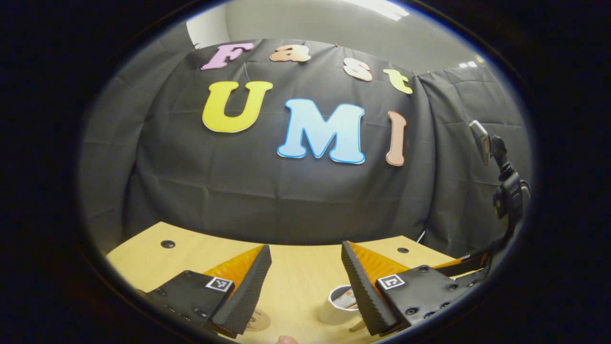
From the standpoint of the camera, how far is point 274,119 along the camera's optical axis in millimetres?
687

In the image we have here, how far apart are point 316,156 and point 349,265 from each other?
607 millimetres

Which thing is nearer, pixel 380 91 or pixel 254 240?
pixel 254 240

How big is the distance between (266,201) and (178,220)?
0.505 m

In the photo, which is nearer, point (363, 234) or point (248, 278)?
point (248, 278)

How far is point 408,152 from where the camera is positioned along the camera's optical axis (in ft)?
2.427

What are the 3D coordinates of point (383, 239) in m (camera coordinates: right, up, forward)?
(0.451, -0.411, 0.723)

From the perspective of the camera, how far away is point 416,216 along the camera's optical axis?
29.57 inches

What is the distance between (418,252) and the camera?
46.5cm

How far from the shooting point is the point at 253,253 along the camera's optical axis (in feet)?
0.382

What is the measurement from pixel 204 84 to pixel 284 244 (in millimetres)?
1120

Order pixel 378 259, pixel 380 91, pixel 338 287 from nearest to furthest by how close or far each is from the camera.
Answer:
pixel 378 259 → pixel 338 287 → pixel 380 91

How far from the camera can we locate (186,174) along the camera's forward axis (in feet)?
1.910

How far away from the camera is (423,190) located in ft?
2.452

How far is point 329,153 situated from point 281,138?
0.773ft

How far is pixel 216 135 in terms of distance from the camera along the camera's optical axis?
0.630m

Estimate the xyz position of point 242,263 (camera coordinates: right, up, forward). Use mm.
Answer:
(-50, -79, 95)

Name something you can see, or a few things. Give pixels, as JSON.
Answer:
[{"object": "coaster", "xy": [259, 319]}, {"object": "cup", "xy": [340, 306]}]
